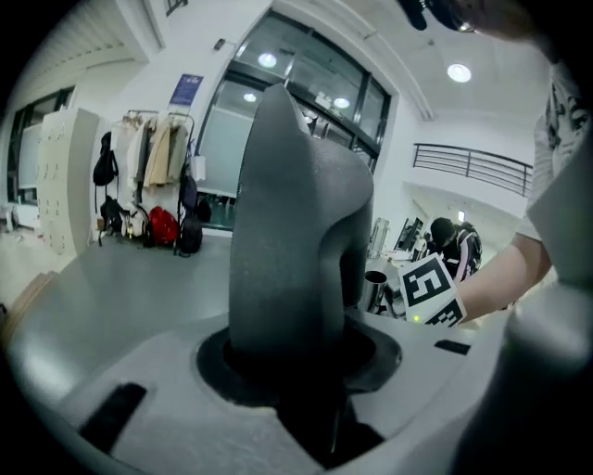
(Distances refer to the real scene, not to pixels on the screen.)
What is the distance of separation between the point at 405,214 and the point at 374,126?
3103mm

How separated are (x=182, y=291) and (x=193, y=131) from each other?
179.6 centimetres

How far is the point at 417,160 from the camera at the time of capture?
3178 mm

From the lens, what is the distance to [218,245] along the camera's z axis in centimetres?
187.2

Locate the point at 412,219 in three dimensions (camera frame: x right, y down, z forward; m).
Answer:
(4.808, -0.651, 4.847)

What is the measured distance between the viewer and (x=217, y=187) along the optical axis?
6.423ft

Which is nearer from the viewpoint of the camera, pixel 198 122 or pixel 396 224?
pixel 198 122

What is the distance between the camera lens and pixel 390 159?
114.21 inches

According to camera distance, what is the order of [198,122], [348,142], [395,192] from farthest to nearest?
1. [395,192]
2. [348,142]
3. [198,122]

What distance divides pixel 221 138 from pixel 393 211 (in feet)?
14.949

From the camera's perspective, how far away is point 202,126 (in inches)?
56.82

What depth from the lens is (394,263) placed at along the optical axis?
3858 mm

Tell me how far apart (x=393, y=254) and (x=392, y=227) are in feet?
3.525

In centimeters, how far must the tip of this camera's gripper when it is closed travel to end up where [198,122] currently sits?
227.1

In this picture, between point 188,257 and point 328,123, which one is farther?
point 328,123

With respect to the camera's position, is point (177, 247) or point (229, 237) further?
point (229, 237)

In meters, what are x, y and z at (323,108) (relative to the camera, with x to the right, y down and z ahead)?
(0.484, -2.318, 2.011)

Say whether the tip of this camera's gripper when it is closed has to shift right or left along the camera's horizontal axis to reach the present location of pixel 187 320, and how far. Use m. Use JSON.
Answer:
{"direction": "left", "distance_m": 0.784}

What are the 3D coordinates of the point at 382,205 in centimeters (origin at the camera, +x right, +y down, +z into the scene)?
(226.4, -78.9, 336.3)

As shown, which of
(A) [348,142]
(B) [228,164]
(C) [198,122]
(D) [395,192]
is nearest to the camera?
(C) [198,122]

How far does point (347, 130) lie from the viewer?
2.441 m

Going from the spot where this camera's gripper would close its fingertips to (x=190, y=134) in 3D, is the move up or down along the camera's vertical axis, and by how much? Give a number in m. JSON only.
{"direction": "up", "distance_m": 1.153}

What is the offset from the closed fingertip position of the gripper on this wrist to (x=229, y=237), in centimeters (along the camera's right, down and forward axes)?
(-113.8, -0.5, 208.5)

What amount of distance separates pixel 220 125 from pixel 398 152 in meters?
4.150

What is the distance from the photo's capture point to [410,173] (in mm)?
3333

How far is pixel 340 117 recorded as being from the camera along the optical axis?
2213mm

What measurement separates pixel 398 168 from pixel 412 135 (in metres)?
1.374
